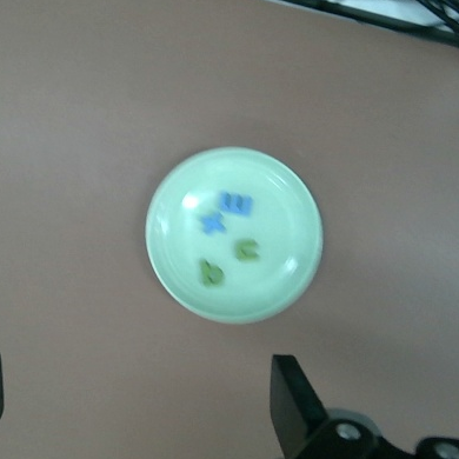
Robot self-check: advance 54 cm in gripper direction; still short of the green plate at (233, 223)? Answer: No.
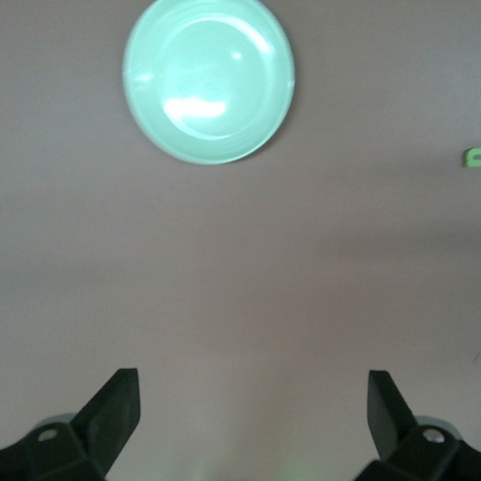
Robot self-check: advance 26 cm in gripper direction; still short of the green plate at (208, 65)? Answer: Yes.
